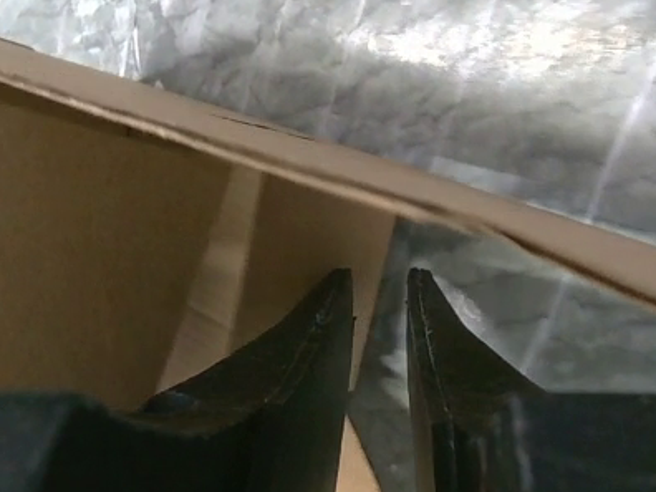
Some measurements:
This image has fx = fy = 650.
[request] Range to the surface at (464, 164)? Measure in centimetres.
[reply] It's about 15.5 cm away.
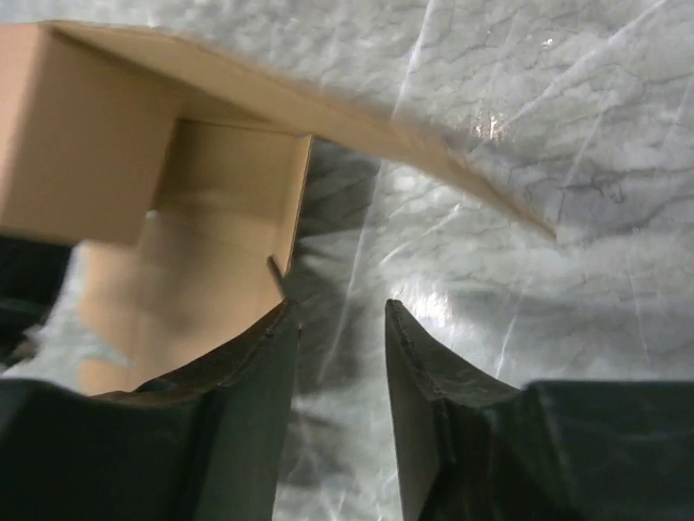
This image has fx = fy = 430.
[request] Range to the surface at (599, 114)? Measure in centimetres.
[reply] It's about 14.7 cm away.
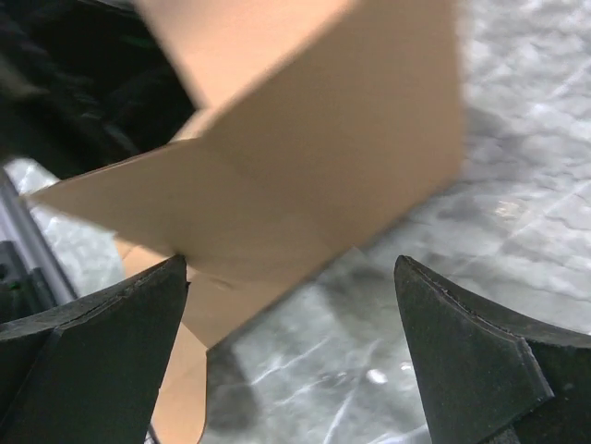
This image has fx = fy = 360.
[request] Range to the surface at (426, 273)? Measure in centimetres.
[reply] It's about 12.0 cm away.
